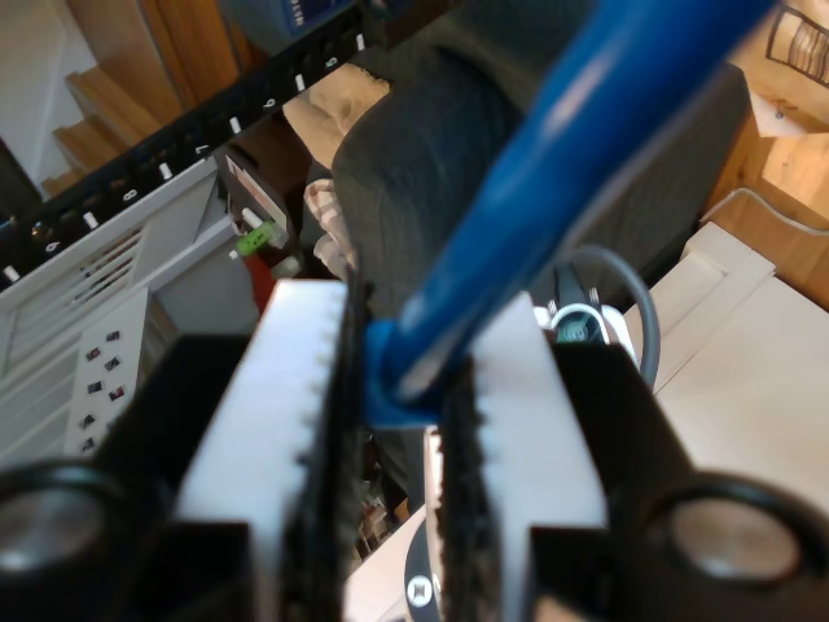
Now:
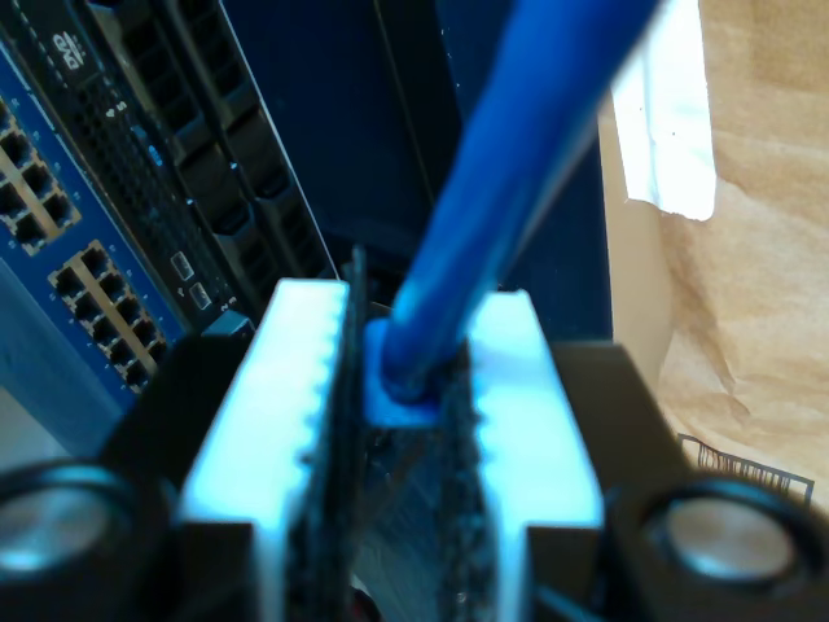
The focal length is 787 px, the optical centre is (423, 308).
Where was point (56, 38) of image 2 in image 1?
out of view
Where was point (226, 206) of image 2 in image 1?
out of view
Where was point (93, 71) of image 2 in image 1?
out of view
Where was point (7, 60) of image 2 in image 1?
out of view
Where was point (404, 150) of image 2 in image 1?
out of view
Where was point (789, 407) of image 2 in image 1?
out of view
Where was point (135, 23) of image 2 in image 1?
out of view
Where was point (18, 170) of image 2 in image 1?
out of view
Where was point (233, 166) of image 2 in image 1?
out of view
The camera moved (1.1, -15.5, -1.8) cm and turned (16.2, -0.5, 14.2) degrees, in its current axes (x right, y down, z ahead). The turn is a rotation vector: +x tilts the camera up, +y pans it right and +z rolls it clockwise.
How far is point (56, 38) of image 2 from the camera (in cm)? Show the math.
Match in image 1: out of view, so can't triangulate
Estimated depth ≈ 28.8 cm
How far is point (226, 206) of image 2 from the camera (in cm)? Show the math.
Match in image 1: out of view, so can't triangulate
Estimated depth ≈ 36.7 cm
